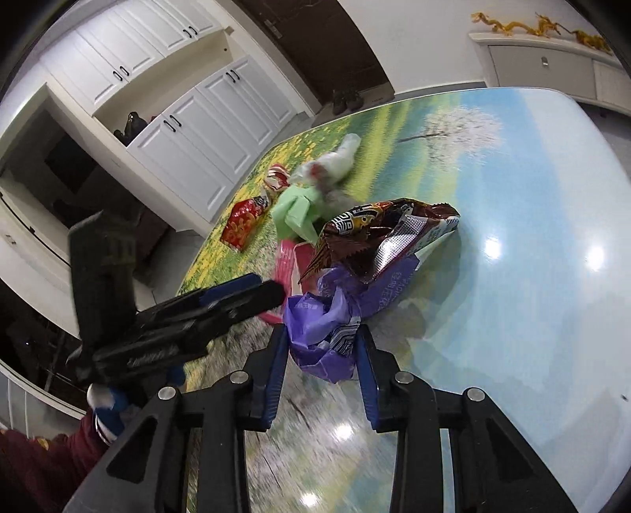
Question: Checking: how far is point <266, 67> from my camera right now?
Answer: Approx. 5.4 feet.

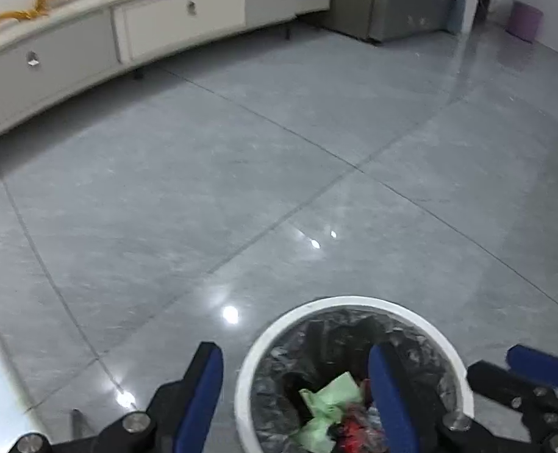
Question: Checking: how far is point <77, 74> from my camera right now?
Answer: Approx. 3.6 feet.

